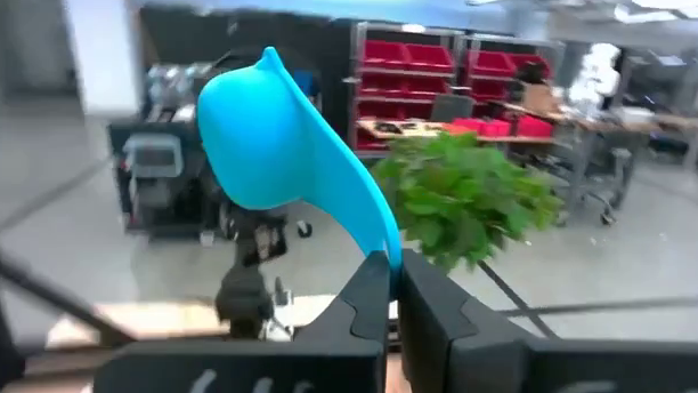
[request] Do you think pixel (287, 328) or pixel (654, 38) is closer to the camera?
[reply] Pixel (287, 328)
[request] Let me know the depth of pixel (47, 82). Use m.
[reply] 4.60 metres
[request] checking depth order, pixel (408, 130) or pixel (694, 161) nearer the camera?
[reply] Pixel (408, 130)
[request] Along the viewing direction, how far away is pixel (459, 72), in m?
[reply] 4.20 metres
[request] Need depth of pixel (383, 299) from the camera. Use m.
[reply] 0.07 metres
